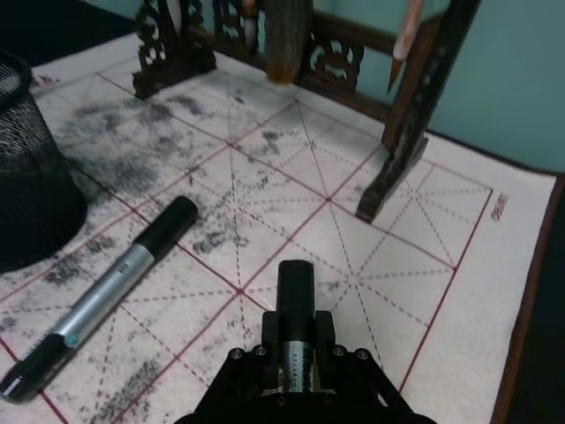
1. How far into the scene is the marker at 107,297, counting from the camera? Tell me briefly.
I'd say 7 in.
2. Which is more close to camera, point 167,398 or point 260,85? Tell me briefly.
Point 167,398 is nearer.
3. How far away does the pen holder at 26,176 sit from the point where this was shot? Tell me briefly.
The depth is 7 in.
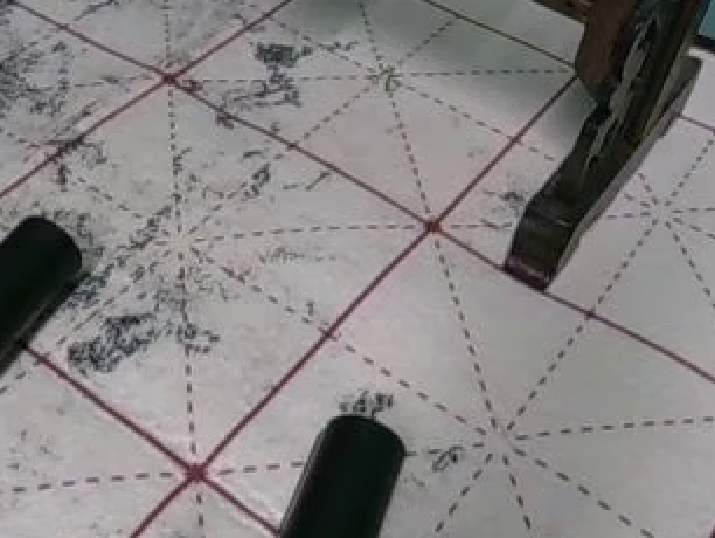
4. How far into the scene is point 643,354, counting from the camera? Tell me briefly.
I'd say 9 in.
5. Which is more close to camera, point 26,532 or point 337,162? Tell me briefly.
Point 26,532 is nearer.
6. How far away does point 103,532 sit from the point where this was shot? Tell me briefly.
The depth is 7 in.
